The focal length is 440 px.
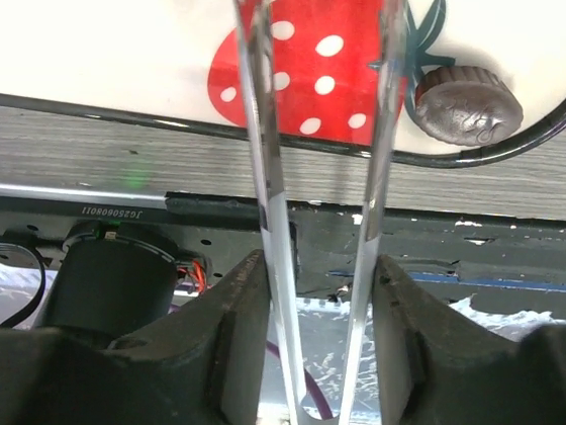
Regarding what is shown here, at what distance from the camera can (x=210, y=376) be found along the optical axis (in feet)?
0.24

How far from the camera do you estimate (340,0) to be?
5.21 inches

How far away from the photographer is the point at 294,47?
0.15m

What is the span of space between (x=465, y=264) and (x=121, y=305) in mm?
194

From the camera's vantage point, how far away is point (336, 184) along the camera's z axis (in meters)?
0.21

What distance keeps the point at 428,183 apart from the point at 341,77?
76 millimetres

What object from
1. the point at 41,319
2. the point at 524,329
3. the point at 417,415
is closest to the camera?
the point at 417,415

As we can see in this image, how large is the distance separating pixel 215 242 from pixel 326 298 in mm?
94

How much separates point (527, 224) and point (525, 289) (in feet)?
0.23

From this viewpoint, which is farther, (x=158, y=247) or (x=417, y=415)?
(x=158, y=247)

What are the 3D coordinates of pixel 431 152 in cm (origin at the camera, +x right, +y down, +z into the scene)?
(5.7, -2.3, 16.2)

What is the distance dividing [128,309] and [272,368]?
0.28 m

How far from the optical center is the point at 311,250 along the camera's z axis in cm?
26.1

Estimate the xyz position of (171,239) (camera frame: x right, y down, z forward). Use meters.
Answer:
(-0.063, 0.015, 0.257)

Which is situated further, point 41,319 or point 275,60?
point 41,319

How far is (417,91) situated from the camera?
14.5 cm

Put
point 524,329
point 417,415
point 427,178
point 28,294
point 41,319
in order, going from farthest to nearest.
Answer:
point 28,294 → point 524,329 → point 41,319 → point 427,178 → point 417,415

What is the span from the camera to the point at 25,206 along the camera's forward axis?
25.8cm

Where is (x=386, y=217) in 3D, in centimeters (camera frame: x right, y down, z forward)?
(5.5, 0.2, 22.7)

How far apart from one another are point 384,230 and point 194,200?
0.10 m

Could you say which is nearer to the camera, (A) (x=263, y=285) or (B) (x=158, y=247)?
(A) (x=263, y=285)

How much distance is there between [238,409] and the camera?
0.305 feet

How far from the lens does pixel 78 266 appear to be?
0.24 metres
